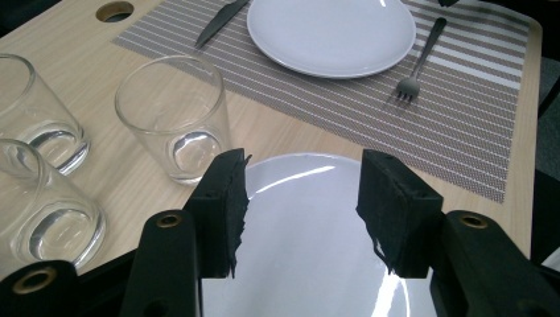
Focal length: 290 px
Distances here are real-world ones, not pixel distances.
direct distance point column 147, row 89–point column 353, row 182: 17.9 cm.
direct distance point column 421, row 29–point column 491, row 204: 23.8 cm.
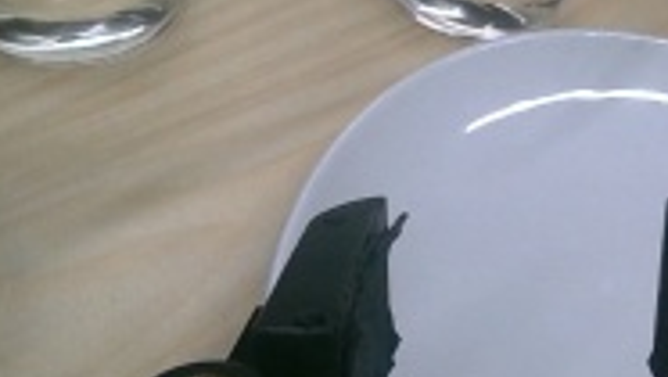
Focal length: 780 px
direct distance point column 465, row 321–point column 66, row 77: 12.2 cm.
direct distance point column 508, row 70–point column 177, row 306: 10.5 cm.
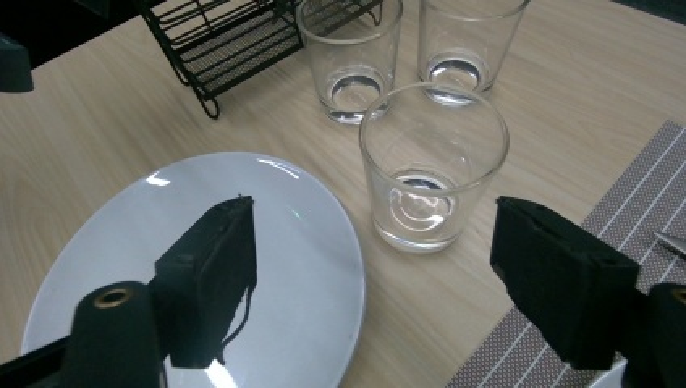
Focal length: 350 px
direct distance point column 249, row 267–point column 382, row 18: 24.1 cm.
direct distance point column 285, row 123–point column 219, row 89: 6.0 cm.
